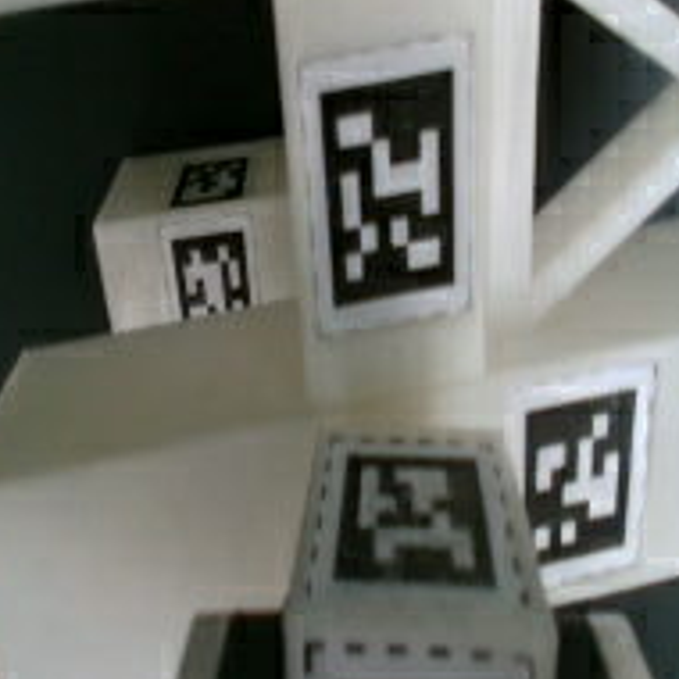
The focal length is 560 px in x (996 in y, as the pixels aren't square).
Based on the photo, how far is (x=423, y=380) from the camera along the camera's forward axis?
0.334 feet

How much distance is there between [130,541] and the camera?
0.345ft

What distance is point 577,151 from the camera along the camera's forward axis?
0.616 feet

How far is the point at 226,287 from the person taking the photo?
0.177m

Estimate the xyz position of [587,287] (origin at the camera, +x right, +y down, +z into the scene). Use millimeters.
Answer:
(51, -6, 114)

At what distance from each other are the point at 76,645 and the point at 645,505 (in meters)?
0.112

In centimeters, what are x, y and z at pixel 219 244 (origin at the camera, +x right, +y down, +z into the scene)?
(-3.6, -1.6, 17.3)

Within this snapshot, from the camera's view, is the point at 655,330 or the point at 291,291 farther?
the point at 291,291

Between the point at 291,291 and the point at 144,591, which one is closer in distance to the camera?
the point at 144,591

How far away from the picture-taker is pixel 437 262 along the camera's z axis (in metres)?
0.096

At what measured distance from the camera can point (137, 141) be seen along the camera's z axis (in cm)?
18.5

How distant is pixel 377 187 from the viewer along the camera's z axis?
0.093m

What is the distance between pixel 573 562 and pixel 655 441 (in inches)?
0.82

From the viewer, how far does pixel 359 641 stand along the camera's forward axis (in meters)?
0.062

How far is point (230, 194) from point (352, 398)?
0.282 ft

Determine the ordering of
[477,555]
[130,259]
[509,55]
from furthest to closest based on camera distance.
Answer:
[130,259] > [509,55] > [477,555]

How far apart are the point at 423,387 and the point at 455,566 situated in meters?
0.037

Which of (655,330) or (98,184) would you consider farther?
(98,184)

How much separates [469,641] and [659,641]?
0.739 feet

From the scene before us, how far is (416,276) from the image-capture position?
3.81 inches

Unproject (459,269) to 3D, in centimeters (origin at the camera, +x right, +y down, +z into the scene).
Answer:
(2.1, -0.7, 9.7)

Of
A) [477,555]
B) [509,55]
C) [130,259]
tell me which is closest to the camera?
[477,555]

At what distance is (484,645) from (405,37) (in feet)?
0.171
